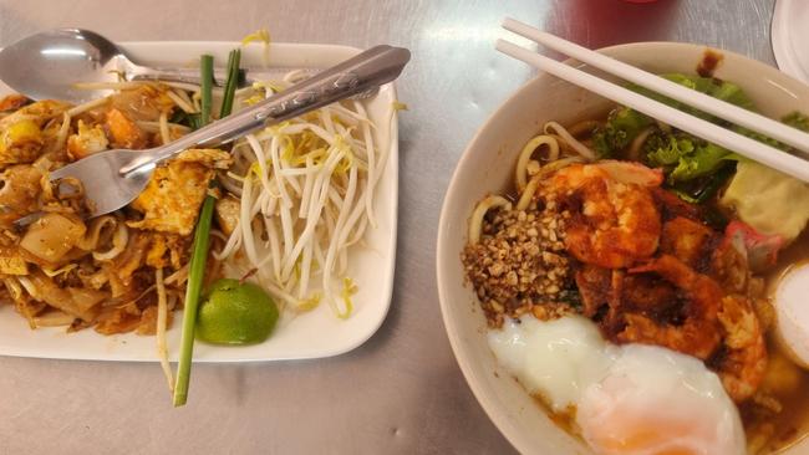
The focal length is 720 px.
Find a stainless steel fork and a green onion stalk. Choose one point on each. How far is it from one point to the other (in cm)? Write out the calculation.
Stainless steel fork: pixel (289, 103), depth ≈ 36.8 cm
Green onion stalk: pixel (201, 224), depth ≈ 37.1 cm
Difference across the image ≈ 7.7 cm
Depth difference = 37.1 - 36.8 = 0.3 cm
Straight-line distance = √(difference across the image² + depth difference²) = √(7.7² + 0.3²) = 7.7 cm
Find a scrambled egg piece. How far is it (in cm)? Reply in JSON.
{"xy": [178, 192], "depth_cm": 36.6}
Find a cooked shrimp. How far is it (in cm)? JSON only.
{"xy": [741, 348], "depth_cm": 32.0}
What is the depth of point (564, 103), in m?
0.340
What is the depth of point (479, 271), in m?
0.325
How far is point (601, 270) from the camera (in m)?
0.325
